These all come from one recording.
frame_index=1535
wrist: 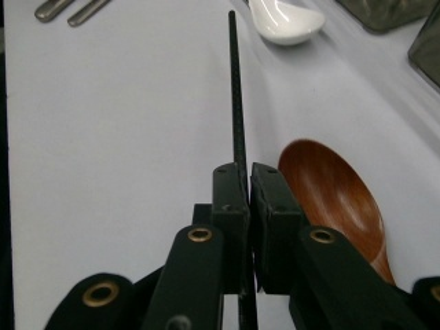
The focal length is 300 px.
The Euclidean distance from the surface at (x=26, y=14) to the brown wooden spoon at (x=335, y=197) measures 30.7 cm.
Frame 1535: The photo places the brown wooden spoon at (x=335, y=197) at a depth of 14.6 cm.
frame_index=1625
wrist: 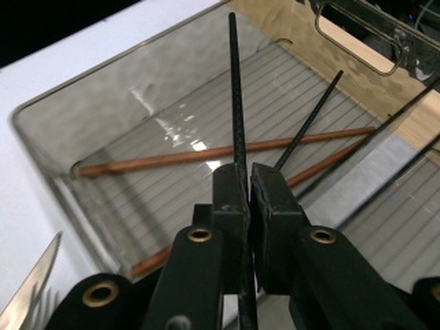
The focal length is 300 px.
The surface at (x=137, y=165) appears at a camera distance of 24.1 cm.
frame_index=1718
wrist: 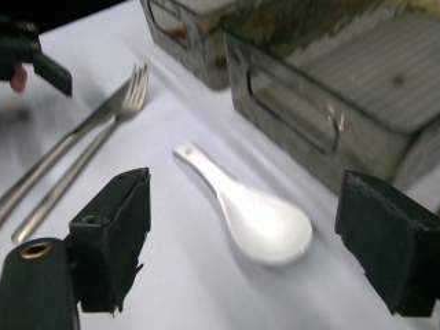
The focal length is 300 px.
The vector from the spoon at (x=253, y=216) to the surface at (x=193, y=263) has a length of 4.8 cm.
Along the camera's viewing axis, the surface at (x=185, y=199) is 21.8 cm out.
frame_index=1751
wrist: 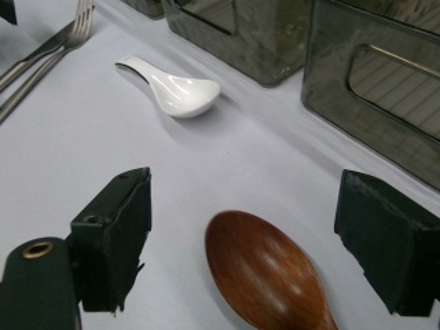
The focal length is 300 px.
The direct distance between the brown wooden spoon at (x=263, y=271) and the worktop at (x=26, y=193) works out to 16.7 cm.
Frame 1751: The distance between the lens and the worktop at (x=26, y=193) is 20.1 cm.
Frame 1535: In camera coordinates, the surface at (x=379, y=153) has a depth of 16.5 cm.
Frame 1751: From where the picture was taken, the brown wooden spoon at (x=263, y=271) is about 14.2 cm away.
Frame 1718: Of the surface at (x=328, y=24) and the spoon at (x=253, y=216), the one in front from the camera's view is the spoon at (x=253, y=216).
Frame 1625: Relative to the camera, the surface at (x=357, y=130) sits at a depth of 26.2 cm.
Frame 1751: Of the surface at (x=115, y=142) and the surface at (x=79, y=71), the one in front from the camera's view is the surface at (x=115, y=142).
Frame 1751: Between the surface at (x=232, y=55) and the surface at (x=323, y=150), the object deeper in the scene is the surface at (x=232, y=55).
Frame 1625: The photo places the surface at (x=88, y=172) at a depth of 23.7 cm.
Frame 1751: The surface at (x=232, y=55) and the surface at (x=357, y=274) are 17.9 cm apart.
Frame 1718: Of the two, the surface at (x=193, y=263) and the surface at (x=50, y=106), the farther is the surface at (x=50, y=106).
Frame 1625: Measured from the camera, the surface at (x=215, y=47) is 26.6 cm away.
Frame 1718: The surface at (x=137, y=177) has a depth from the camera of 8.9 cm.
